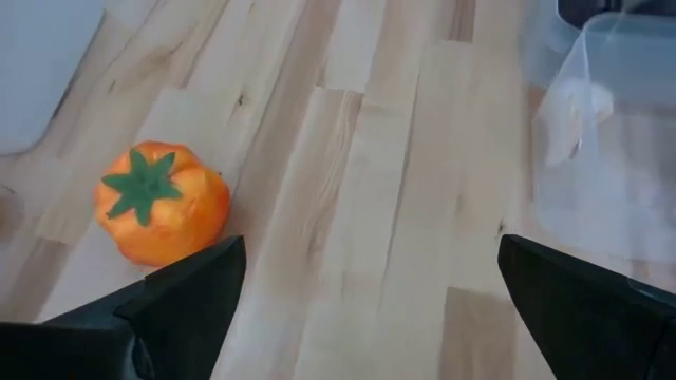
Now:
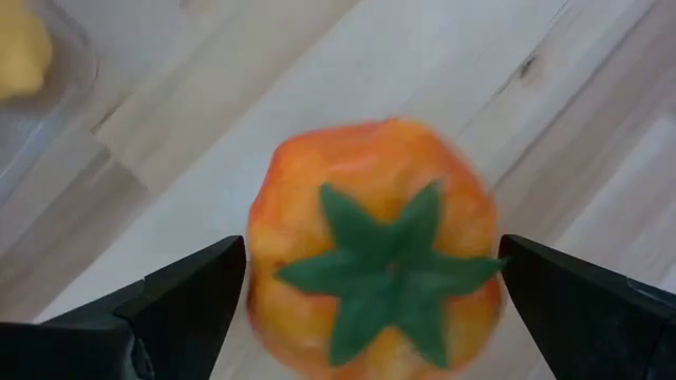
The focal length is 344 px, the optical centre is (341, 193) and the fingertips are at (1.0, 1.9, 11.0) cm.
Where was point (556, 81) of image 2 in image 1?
[257, 99]
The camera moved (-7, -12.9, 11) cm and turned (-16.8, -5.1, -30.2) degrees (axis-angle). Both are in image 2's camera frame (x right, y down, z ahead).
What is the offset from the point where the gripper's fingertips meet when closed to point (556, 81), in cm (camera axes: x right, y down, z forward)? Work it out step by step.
In image 1: (257, 99)
Lens distortion: small
Corrected for the turn = (257, 99) rotated by (16.8, 5.1, 30.2) degrees = (372, -44)
Disparity in x = 372 - 556 = -184 px
Pixels from centre = 372 - 341 = 31 px
Depth = (focal length · move right - pixels from centre · move ahead) / disparity = (344 · (-7) - 31 · 11) / (-184) = (-2408 - 341) / (-184) = -2749 / (-184) = 14.9 cm
Right of the camera = (x - centre x) · depth / focal length = (556 - 341) · 14.9 / 344 = 9.3 cm
Down from the camera = (y - centre y) · depth / focal length = (81 - 193) · 14.9 / 344 = -4.9 cm
Offset = (right, down, depth) - fingertips = (9.3, -4.9, 14.9) - (1.0, 1.9, 11.0) = (8.3, -6.8, 3.9) cm
Between the fingers? no
